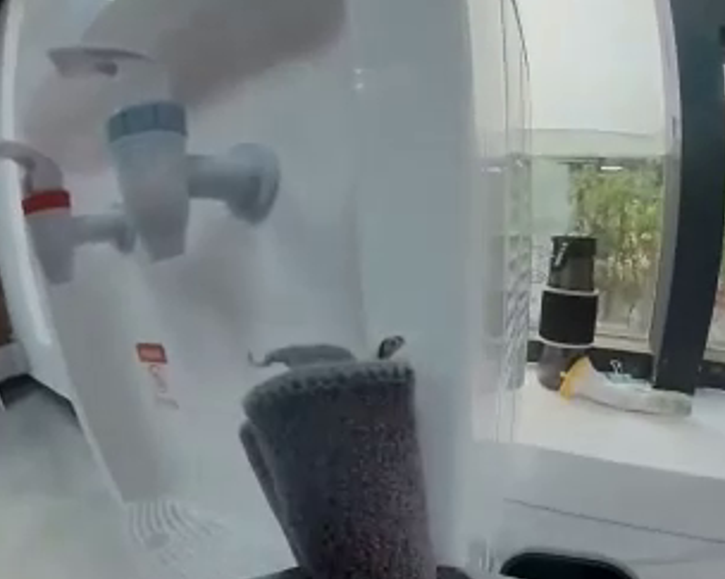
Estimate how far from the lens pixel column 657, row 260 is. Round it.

Around 22 inches.

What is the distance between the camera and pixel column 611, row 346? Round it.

Around 22 inches.

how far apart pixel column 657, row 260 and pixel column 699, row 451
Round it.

Around 15 inches.

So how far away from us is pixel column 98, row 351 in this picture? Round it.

Around 9 inches.

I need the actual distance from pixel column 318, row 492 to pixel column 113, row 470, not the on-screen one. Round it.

Around 11 inches.

